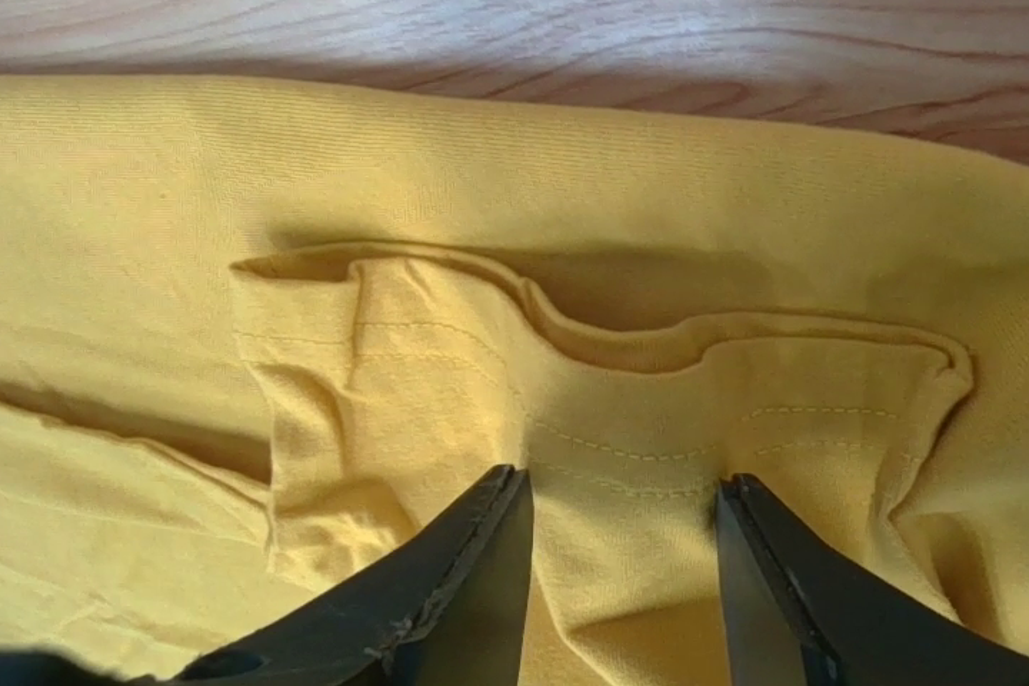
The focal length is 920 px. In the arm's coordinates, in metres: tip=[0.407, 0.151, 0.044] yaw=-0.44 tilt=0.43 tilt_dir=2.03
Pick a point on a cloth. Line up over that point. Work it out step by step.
Cloth: at (159, 320)
Where the gripper would land: (622, 475)
Offset right in the image ~ -0.107 m
Offset up in the image ~ 0.002 m
Image right, in the arm's axes = (cos(yaw), sin(yaw)) = (cos(-0.44), sin(-0.44)) = (0.905, -0.426)
Image up, in the arm's axes = (-sin(yaw), cos(yaw)) = (0.426, 0.905)
Move = offset right * image right + offset up * image up = -0.107 * (0.905, -0.426) + 0.002 * (0.426, 0.905) = (-0.096, 0.047) m
New position = tip + move = (0.407, 0.151) + (-0.096, 0.047) = (0.311, 0.198) m
Length of the move = sqrt((-0.096)**2 + 0.047**2) = 0.107 m
Already lined up (within 0.02 m)? 0.107 >= 0.02, so no
